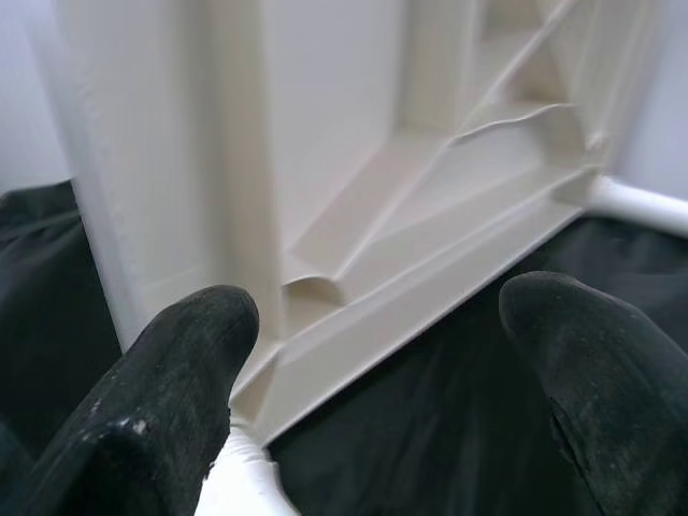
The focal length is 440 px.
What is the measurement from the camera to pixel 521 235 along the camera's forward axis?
388mm

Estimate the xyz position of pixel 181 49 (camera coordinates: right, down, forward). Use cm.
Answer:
(-4.4, -5.5, 11.7)

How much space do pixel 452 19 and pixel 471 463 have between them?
223 millimetres

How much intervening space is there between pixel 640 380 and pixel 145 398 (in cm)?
6.9

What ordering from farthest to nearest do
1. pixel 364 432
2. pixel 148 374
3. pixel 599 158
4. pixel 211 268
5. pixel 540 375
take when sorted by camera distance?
pixel 599 158 > pixel 364 432 > pixel 211 268 > pixel 540 375 > pixel 148 374

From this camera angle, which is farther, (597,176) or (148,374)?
(597,176)

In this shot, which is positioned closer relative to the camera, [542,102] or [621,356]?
[621,356]

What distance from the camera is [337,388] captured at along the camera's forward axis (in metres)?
0.262

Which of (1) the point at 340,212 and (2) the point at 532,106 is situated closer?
(1) the point at 340,212

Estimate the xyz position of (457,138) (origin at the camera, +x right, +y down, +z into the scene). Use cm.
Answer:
(5.3, -5.3, 20.2)

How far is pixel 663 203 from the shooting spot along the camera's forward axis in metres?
0.442

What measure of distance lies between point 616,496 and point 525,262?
337 mm

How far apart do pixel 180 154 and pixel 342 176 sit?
3.12 inches

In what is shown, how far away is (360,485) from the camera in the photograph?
0.221 meters

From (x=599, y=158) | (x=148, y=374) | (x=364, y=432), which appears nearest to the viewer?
(x=148, y=374)

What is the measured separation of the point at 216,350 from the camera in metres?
0.077

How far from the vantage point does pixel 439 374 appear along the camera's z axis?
0.972ft

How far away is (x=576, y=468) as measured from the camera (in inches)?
2.97

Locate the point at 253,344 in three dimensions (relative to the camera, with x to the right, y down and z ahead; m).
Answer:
(-0.020, 0.021, 0.097)

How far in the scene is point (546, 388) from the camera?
0.277 ft

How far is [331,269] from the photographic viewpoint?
0.180 meters

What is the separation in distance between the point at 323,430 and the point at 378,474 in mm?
39
